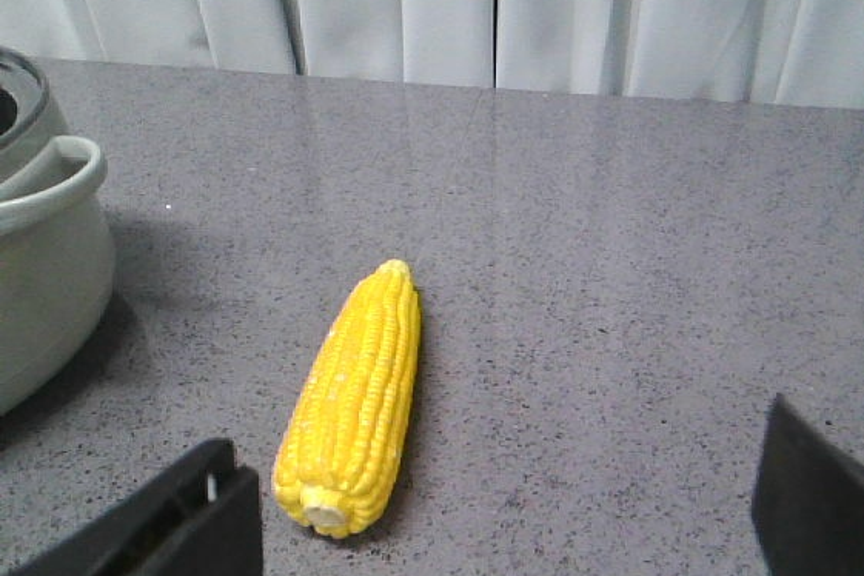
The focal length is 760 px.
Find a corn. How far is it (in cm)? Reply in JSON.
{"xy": [336, 465], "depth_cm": 30.4}
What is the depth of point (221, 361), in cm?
41.7
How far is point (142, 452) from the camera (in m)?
0.365
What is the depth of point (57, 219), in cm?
36.2
